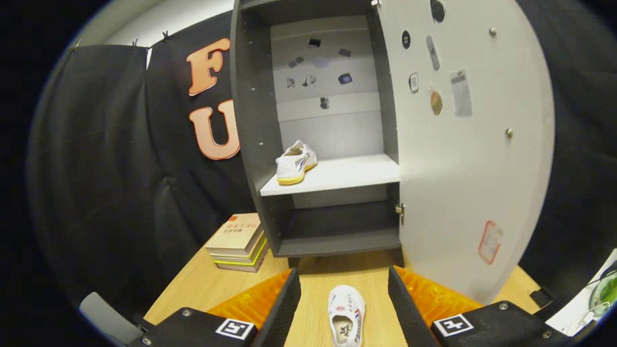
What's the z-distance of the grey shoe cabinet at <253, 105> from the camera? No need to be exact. About 51 centimeters from the camera.
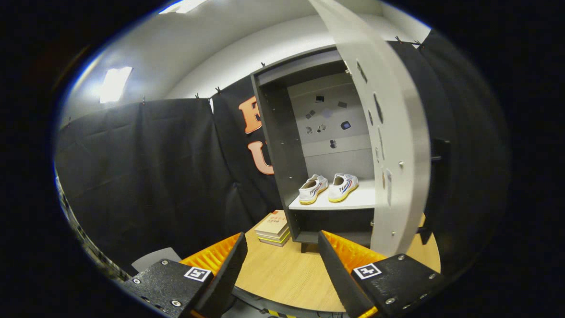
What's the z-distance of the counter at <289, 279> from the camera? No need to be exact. About 44 centimeters from the camera.
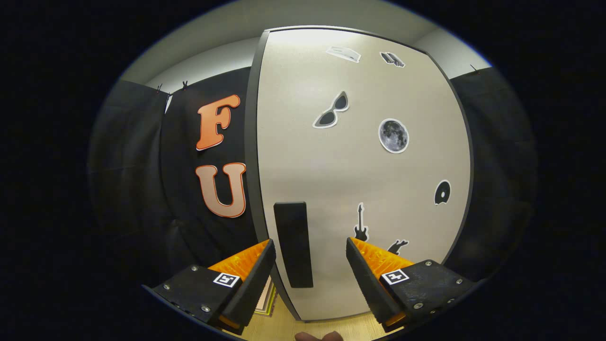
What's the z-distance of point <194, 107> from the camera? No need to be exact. About 62 centimeters from the camera.
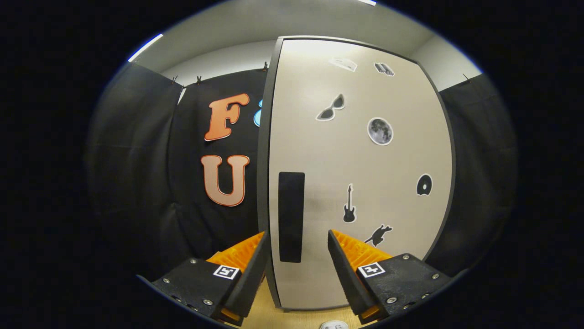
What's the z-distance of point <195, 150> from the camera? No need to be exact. About 69 centimeters from the camera.
